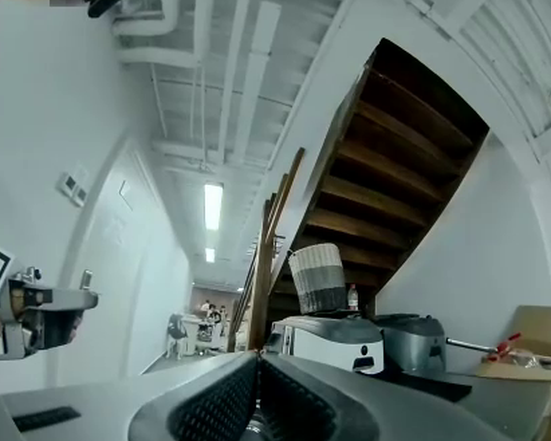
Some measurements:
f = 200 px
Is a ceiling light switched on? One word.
Yes

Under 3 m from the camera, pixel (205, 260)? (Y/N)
N

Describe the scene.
A wide-angle view shows a white-walled indoor space with exposed pipes and bright lights on the ceiling. The dark underside of a wooden staircase rises on the right, above a woven-looking basket, grey and white bins or appliances, and an open cardboard box. A white door is on the left, and a few people are visible far down the room.

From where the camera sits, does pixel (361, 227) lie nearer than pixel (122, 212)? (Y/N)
N

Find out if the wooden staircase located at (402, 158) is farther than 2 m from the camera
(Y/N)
N

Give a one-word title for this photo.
Understairs

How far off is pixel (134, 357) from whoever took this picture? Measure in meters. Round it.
1.6

